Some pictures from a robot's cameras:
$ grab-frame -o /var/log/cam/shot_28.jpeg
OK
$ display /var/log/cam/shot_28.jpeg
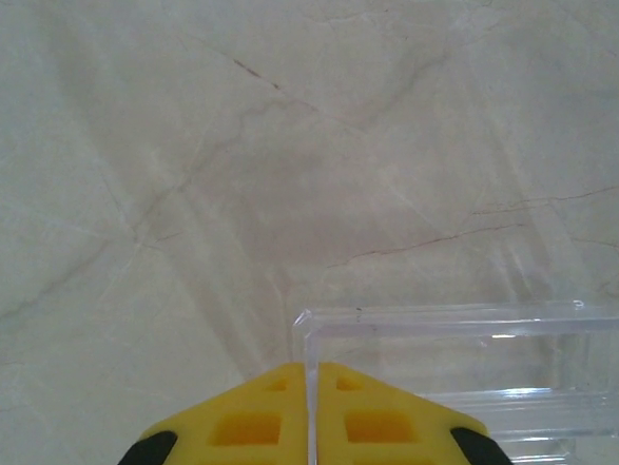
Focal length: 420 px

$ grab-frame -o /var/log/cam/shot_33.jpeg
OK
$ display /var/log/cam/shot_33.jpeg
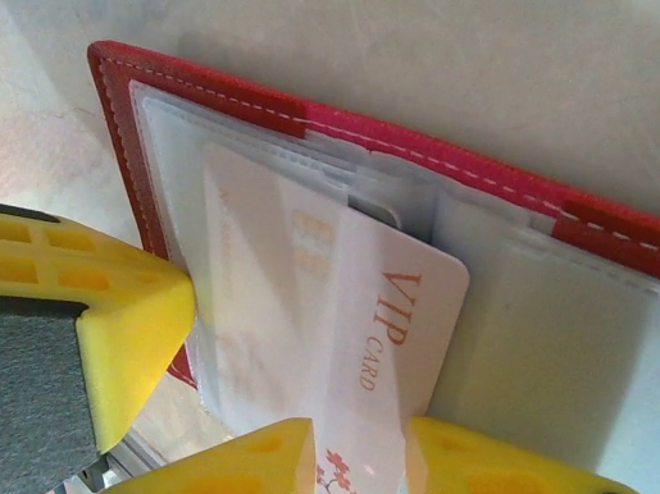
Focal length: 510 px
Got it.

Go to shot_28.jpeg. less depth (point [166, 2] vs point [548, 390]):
point [166, 2]
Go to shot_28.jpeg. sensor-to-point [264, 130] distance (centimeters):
14.0
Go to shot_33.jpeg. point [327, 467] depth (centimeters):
12.1
